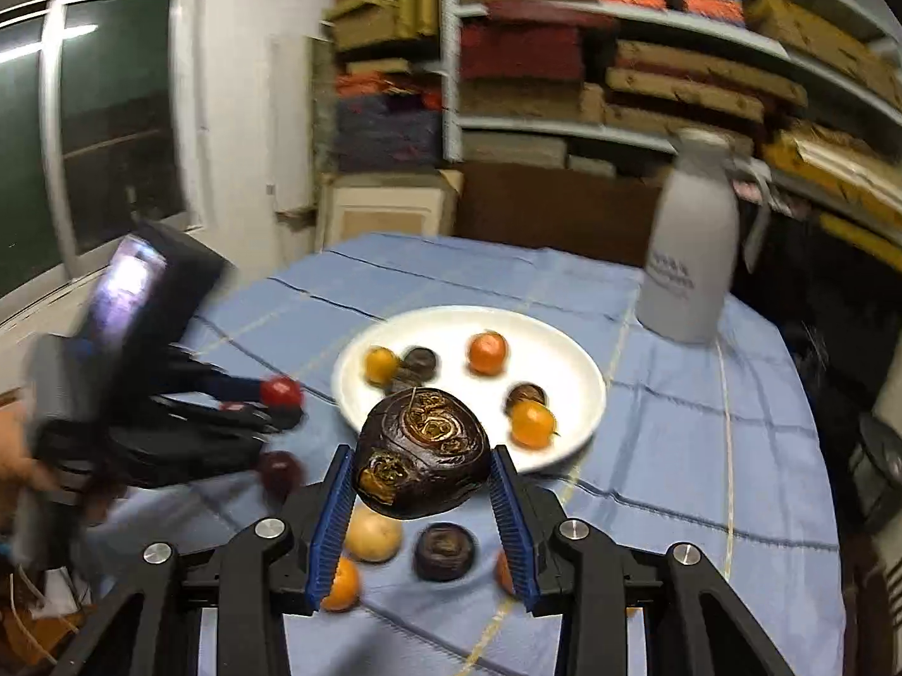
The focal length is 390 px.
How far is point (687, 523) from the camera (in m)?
0.236
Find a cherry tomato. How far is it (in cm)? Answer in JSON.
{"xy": [532, 424], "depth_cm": 30.2}
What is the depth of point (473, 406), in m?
0.365
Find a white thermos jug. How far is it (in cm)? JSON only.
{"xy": [693, 241], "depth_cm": 40.6}
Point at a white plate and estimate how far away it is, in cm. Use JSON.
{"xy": [546, 358], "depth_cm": 41.7}
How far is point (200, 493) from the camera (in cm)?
27.5
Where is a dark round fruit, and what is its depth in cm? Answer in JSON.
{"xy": [444, 549], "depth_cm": 22.3}
